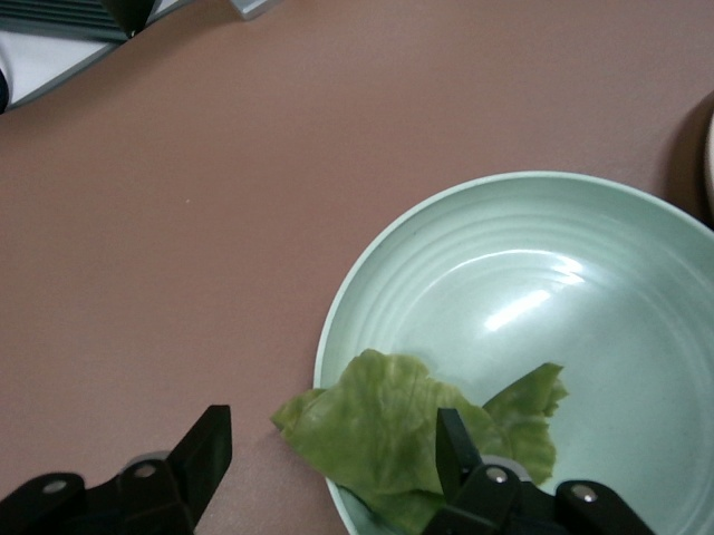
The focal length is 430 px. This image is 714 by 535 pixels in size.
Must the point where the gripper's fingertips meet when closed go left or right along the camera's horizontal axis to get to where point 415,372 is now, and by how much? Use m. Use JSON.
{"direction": "right", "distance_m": 0.034}

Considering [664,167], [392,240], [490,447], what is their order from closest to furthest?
[490,447], [392,240], [664,167]

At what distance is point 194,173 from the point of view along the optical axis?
251 mm

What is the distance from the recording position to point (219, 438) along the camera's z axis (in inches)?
5.72

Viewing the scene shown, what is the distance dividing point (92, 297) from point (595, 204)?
263 mm

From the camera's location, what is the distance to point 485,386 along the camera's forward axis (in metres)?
0.199

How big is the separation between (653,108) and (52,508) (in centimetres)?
30.3

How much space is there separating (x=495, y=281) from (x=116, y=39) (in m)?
0.287

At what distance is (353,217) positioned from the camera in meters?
0.233

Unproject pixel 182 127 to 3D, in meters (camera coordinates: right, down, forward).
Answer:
(-0.108, -0.088, 0.261)

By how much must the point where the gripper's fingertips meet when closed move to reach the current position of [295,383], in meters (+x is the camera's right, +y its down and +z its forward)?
(-0.022, -0.007, 0.048)

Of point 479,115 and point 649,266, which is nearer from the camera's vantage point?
point 649,266

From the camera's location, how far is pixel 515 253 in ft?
0.695

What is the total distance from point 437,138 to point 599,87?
3.76 inches

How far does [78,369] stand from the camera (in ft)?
0.738

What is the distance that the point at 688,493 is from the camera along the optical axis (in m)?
0.176

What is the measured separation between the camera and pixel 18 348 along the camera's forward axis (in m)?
0.232

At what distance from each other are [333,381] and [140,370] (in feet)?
0.347

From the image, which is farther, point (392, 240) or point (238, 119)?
point (238, 119)

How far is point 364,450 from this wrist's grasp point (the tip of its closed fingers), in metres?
0.014

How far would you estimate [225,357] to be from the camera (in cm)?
21.9

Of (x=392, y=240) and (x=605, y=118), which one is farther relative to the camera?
(x=605, y=118)

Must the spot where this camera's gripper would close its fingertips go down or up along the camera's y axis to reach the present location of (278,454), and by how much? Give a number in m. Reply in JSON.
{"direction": "down", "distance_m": 0.024}

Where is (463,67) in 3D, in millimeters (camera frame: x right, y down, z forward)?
(61, -121, 253)

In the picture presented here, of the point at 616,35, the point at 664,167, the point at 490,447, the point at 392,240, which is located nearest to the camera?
the point at 490,447

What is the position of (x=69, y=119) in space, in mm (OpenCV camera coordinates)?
(-184, -97, 272)

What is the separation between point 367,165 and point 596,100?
0.132 m
